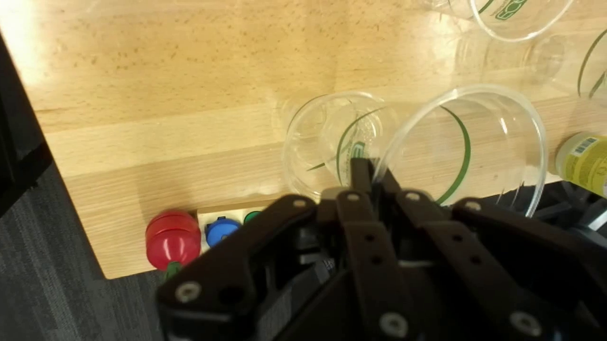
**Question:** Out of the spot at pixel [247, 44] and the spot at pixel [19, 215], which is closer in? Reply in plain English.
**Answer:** Comparing the spot at pixel [247, 44] and the spot at pixel [19, 215], the smaller distance from the camera belongs to the spot at pixel [247, 44].

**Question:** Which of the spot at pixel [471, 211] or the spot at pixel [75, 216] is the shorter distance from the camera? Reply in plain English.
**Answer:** In the comparison between the spot at pixel [471, 211] and the spot at pixel [75, 216], the closer to the camera is the spot at pixel [471, 211].

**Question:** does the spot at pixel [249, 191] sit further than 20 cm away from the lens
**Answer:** yes

